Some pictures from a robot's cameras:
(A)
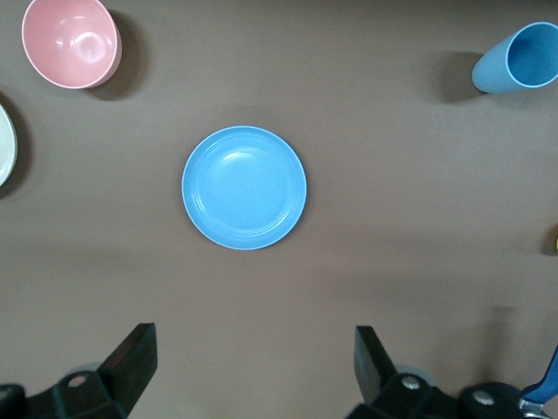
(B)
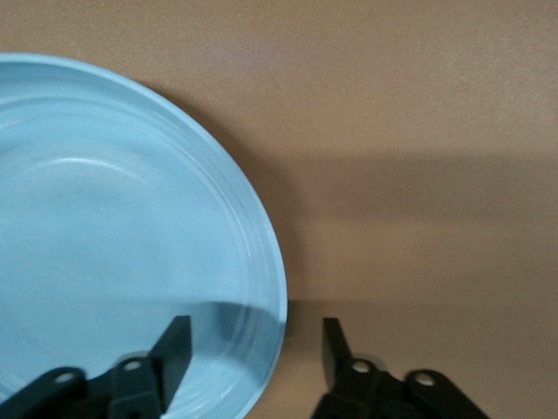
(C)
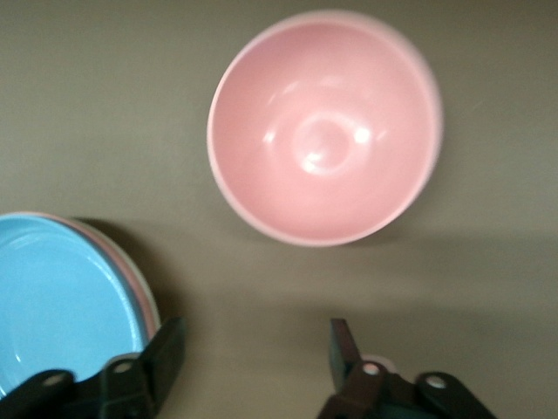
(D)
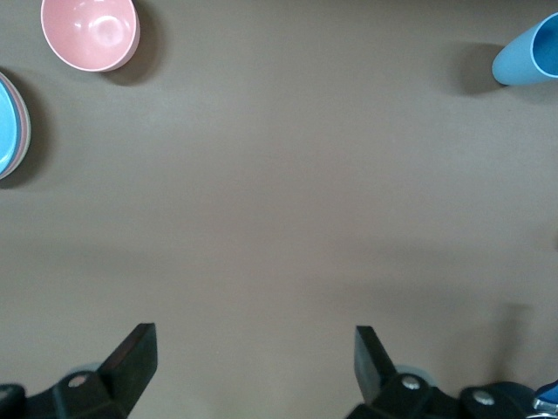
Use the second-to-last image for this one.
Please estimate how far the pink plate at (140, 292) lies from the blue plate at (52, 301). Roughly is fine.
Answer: 9 cm
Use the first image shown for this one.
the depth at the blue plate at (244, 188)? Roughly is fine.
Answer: 55 cm
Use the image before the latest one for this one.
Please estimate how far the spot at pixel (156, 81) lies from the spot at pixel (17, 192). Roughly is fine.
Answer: 16 cm
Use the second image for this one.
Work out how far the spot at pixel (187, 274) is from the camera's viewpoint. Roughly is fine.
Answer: 16 cm
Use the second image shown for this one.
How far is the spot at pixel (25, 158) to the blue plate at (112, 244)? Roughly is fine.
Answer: 5 cm
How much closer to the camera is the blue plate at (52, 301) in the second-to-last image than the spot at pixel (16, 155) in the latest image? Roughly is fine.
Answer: 25 cm
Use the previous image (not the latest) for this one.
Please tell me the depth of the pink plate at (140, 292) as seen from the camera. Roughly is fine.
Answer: 24 cm
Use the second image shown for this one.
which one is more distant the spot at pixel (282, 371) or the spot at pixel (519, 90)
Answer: the spot at pixel (282, 371)
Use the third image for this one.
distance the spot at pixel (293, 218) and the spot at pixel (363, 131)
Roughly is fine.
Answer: 8 cm
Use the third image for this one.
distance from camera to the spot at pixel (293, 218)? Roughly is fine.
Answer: 22 cm
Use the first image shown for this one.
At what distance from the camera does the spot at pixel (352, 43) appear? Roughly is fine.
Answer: 52 cm
